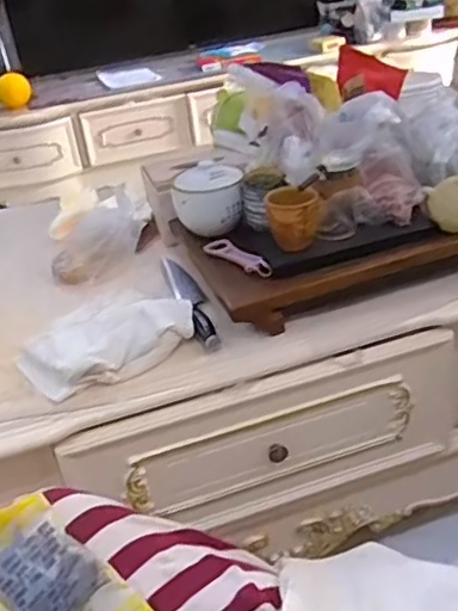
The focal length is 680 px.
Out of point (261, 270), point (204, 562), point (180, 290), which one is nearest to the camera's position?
point (204, 562)

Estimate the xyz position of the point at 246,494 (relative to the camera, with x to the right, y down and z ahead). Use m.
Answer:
(0.026, 0.276, 1.019)

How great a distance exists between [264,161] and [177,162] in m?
0.166

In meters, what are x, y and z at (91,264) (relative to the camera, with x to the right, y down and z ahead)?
(-0.235, -0.071, 1.163)

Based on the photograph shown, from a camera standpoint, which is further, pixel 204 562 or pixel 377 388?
pixel 377 388

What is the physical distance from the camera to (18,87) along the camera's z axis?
8.915 feet

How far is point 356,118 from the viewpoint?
3.378ft

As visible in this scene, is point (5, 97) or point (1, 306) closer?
point (1, 306)

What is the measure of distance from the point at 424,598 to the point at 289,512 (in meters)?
0.574

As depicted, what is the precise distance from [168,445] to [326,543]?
1.169ft

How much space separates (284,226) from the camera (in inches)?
38.84

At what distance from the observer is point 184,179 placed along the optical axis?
1.112 metres

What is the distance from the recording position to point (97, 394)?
0.910 metres

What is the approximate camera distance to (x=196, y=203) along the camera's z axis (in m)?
1.093

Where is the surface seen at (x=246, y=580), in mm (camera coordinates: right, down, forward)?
(12, 192, 492)

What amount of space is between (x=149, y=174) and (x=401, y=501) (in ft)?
2.493

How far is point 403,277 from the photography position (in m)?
0.993

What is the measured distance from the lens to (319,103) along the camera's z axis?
1.153 meters

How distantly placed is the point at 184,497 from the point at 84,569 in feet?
2.581

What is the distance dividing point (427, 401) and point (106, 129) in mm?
2043

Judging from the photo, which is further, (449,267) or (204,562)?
(449,267)

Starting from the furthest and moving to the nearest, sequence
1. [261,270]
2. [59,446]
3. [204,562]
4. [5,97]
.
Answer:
[5,97] → [261,270] → [59,446] → [204,562]

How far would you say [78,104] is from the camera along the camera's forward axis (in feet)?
8.684
